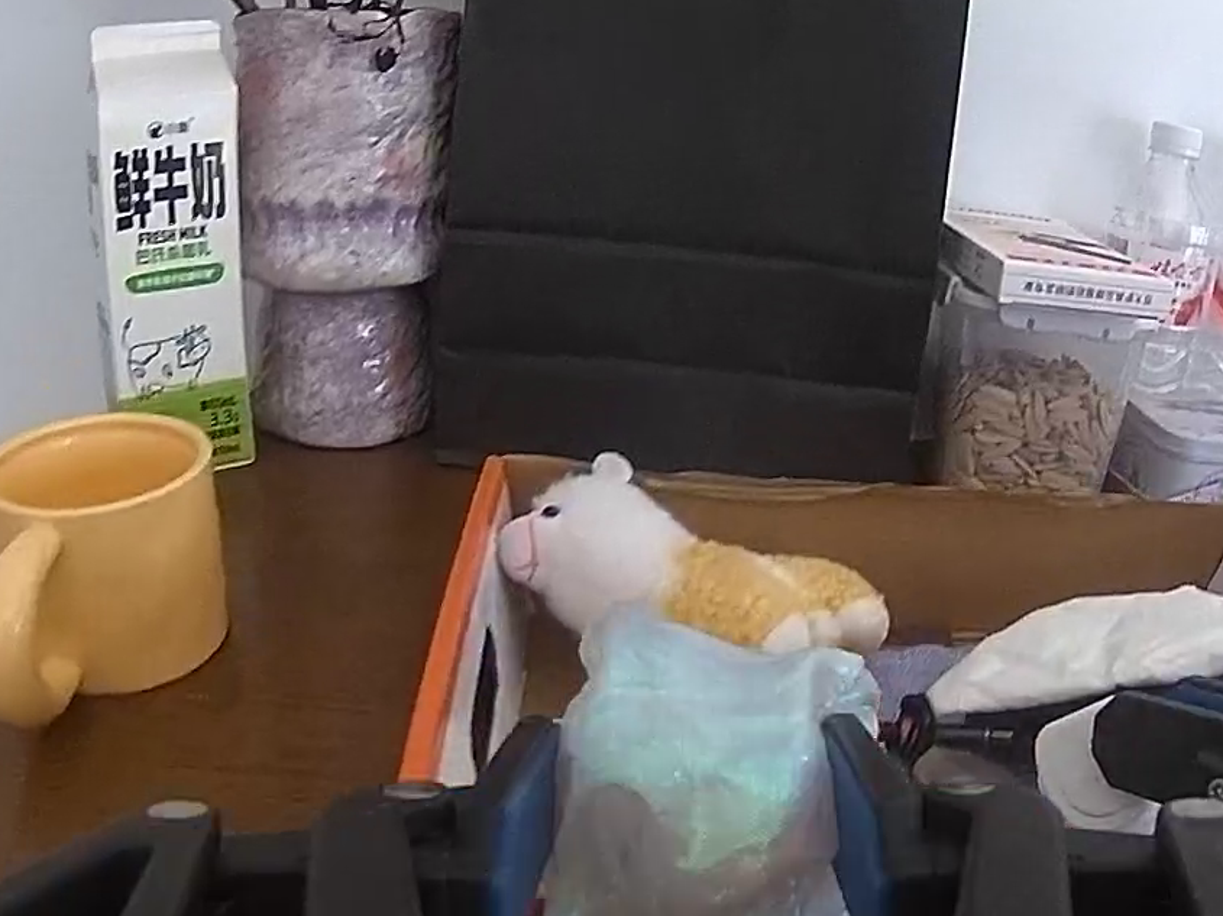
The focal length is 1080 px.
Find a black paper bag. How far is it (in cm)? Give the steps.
Position in the image: (709, 74)
Endpoints: (454, 136), (945, 189)
Apparent size = √((945 - 454)² + (189 - 136)²) = 494 px
Actual size ≈ 24.8 cm
Depth = focal length × actual size / apparent size = 1080 × 24.8 / 494 = 54.2 cm
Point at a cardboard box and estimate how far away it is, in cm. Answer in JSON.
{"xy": [958, 563], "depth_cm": 43.2}
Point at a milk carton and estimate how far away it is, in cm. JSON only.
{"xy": [171, 303], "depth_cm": 48.9}
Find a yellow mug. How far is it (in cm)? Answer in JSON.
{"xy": [99, 511], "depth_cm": 32.2}
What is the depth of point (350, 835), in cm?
8.9
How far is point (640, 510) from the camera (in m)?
0.372
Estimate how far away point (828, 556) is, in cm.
42.6
